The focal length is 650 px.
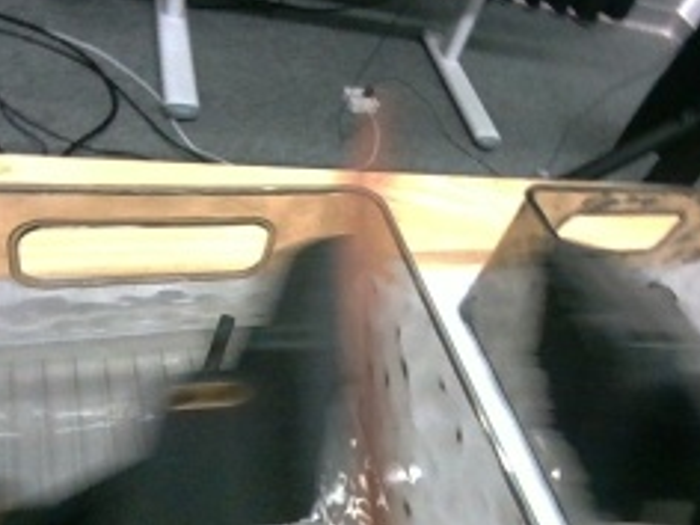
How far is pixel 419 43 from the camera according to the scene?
1.893 metres

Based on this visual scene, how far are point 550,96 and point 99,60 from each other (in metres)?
1.250

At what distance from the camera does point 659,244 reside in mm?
344

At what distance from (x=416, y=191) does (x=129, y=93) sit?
1130mm

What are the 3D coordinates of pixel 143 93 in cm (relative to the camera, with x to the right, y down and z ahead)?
(-43.1, -35.5, 137.6)

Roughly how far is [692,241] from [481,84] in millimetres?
1588

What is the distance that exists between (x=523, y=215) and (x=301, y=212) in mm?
98

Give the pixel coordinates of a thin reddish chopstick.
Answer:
[366,404]

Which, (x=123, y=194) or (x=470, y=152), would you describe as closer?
(x=123, y=194)

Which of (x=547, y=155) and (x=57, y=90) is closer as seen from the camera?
(x=57, y=90)

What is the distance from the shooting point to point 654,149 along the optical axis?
1469 mm

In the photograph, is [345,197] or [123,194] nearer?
[123,194]

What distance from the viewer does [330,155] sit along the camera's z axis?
4.670 ft

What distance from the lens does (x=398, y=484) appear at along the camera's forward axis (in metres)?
0.226

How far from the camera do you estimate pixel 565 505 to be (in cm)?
25.2

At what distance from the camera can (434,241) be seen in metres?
0.371

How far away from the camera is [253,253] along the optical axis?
30.8 centimetres

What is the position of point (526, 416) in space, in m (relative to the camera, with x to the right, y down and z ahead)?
(0.076, 0.067, 0.274)
